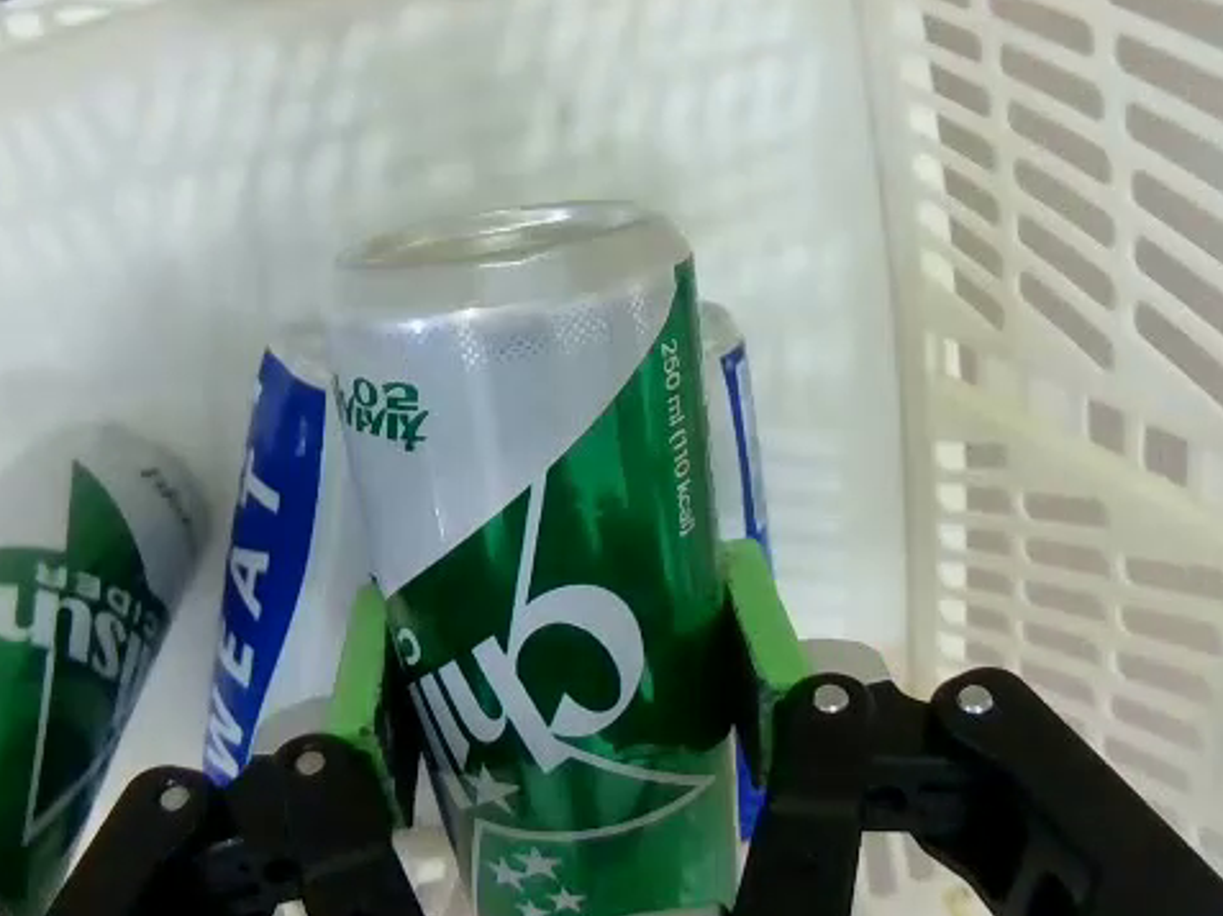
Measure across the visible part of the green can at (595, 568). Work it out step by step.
Physical size: about 4.6 cm
Opposite edges: (380, 592), (722, 554)
Size in the image = sqrt((722 - 380)^2 + (592 - 554)^2) = 344 px
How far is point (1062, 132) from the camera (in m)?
0.156
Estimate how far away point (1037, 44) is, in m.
0.156
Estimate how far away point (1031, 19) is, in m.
0.155
